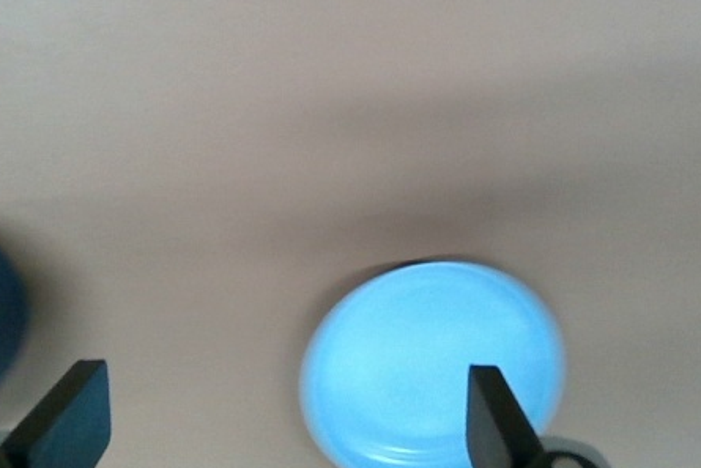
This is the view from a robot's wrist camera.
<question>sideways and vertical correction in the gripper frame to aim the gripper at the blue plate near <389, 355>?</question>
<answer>Aligning the claw with the blue plate near <389, 355> in the tool frame takes 0.06 m to the right and 0.13 m down.</answer>
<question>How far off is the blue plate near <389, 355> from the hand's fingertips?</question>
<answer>Straight-line range from the fingertips to the blue plate near <389, 355>: 0.34 m.</answer>
